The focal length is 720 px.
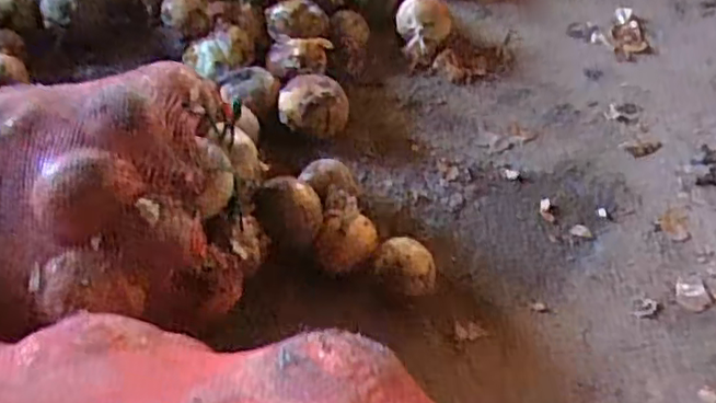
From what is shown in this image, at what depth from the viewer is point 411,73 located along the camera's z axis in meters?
1.17

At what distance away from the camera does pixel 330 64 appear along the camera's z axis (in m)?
1.12

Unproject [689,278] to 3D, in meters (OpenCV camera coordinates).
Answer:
(0.412, 0.096, 0.898)

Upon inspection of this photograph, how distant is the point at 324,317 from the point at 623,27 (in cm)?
76.4

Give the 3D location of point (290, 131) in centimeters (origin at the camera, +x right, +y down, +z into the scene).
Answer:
(-9.4, -9.7, 100.7)

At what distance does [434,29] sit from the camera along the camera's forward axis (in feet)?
3.86

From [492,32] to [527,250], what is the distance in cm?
45.2

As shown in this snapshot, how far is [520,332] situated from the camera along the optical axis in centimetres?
84.0

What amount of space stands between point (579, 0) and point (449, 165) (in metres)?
0.49

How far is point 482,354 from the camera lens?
2.680 feet

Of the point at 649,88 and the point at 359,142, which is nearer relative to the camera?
the point at 359,142

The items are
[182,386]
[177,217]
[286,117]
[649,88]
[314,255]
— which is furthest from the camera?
[649,88]

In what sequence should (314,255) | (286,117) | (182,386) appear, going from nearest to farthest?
(182,386) < (314,255) < (286,117)

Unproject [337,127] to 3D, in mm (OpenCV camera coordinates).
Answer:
(-28, -103, 1009)

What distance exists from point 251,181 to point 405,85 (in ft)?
1.35

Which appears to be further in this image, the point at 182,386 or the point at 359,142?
the point at 359,142

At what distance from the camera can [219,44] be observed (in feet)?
3.48

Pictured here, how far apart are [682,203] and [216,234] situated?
629mm

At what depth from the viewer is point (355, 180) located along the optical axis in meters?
0.96

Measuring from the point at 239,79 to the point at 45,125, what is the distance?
14.61 inches

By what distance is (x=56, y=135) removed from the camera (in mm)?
683

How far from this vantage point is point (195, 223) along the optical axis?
2.279 feet

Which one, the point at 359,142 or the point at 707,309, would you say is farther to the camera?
the point at 359,142
